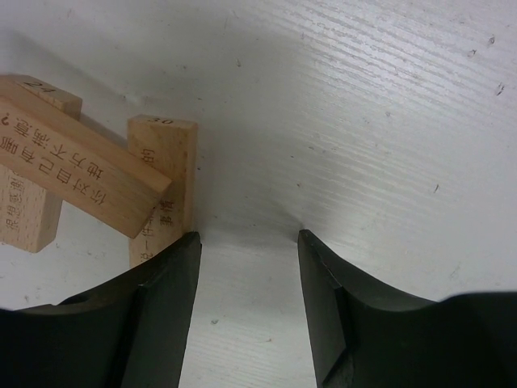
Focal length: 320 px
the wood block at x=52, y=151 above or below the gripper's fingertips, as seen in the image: above
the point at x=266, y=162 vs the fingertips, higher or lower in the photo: higher
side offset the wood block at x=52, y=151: left by 6.7 cm
